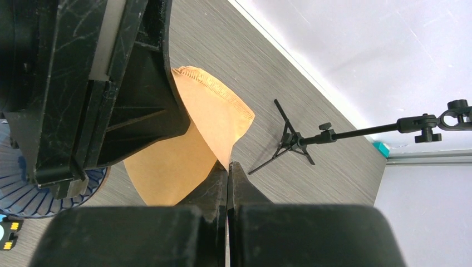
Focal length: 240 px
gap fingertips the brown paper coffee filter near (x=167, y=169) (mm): 39
